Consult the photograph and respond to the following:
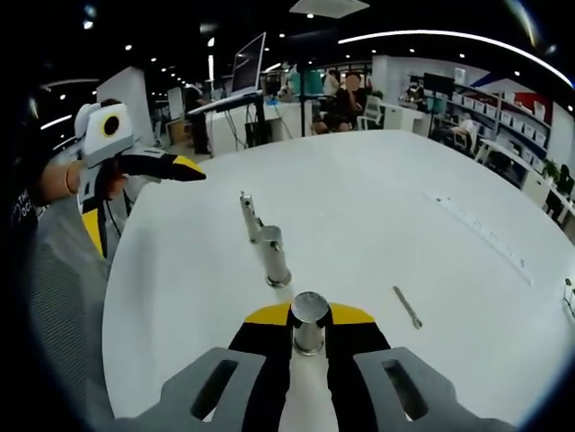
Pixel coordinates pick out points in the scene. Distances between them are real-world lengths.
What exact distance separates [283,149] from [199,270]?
41.7 centimetres

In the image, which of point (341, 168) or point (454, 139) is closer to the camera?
point (341, 168)

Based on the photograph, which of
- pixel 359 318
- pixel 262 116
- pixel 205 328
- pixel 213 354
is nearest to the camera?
pixel 213 354

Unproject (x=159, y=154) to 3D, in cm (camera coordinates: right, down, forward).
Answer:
(-17.7, -8.2, 18.2)

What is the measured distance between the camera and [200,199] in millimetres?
326

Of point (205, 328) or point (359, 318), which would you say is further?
point (205, 328)

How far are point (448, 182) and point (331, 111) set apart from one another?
2.20 m

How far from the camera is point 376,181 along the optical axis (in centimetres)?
35.0

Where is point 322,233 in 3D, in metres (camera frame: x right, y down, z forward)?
(0.029, 0.018, 0.242)

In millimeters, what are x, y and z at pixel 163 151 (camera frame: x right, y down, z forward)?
(-177, -88, 189)

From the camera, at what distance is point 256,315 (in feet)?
0.30

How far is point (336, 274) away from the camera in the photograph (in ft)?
0.63

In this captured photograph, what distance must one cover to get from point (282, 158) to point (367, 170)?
0.21 metres

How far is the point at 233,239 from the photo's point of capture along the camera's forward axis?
0.783ft

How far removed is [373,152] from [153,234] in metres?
0.56

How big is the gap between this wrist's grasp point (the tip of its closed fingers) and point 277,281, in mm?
61

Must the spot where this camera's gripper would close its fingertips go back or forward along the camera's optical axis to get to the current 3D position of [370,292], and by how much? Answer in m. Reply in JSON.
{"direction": "forward", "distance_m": 0.046}

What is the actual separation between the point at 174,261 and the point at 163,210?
0.16 meters

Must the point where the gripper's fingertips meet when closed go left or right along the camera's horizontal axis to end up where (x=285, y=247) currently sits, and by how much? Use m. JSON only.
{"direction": "left", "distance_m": 0.021}

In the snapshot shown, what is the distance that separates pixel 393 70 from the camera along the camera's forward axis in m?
3.52

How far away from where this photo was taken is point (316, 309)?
0.10 metres

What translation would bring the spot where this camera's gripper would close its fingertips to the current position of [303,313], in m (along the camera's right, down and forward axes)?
(-0.002, -0.011, -0.031)

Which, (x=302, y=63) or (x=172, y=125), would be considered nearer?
(x=302, y=63)

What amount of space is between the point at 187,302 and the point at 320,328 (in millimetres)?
150

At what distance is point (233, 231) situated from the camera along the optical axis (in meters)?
0.25

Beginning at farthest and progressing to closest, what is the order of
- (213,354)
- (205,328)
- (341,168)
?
1. (341,168)
2. (205,328)
3. (213,354)

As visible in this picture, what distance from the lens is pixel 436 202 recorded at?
0.952 ft
